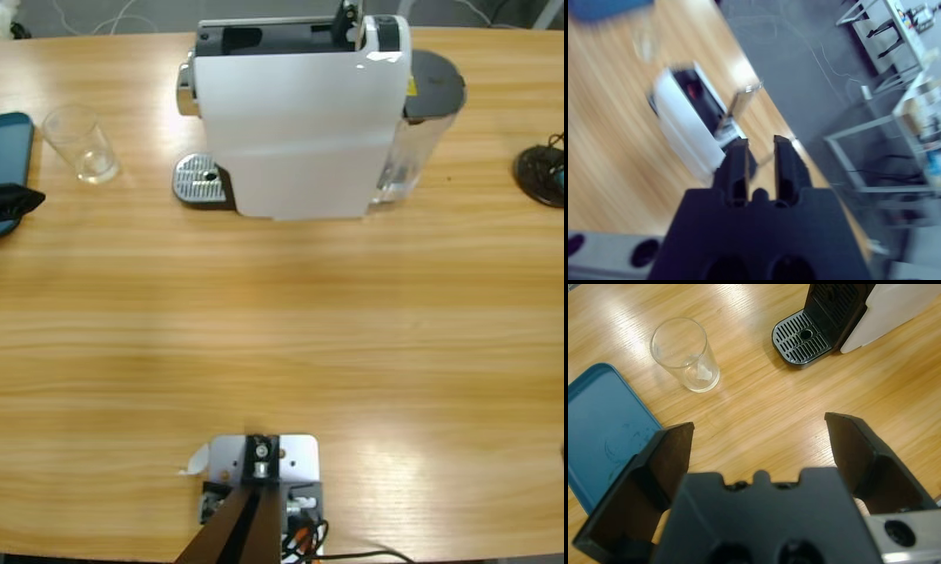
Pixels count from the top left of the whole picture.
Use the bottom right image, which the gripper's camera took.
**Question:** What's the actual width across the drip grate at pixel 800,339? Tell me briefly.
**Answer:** The width across the drip grate at pixel 800,339 works out to 68 mm.

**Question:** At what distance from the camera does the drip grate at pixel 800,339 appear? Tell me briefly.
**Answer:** In camera coordinates, the drip grate at pixel 800,339 has a depth of 269 mm.

